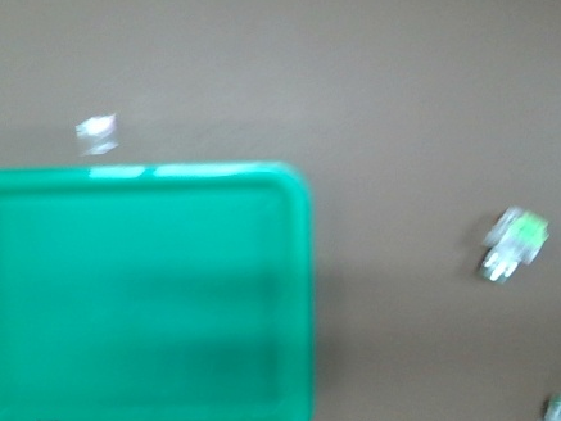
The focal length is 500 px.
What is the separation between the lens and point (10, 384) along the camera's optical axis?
0.450 metres

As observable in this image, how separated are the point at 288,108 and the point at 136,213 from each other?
0.170 metres

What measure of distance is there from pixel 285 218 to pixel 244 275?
6.7 centimetres

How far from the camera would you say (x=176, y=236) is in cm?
46.2

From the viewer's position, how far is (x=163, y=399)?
0.471m

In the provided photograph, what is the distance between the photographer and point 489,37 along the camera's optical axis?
477mm

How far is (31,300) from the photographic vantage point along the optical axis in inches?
17.76

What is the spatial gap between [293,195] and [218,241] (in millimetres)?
83

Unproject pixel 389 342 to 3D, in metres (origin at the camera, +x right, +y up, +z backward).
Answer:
(0.107, -0.130, -0.493)

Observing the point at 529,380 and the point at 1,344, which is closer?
the point at 1,344

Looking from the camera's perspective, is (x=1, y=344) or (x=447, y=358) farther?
(x=447, y=358)

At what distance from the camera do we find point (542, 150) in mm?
492

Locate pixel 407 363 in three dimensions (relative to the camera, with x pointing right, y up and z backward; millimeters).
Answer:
(126, -153, -497)

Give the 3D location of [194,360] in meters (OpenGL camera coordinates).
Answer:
(-0.084, -0.147, -0.474)

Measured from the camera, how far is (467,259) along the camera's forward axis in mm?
493

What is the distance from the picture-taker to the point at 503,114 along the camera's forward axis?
0.485 metres

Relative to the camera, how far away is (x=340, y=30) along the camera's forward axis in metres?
0.461

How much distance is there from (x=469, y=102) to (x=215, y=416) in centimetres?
38.4

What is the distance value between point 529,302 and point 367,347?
16.6 cm

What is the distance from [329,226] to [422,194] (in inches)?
3.67
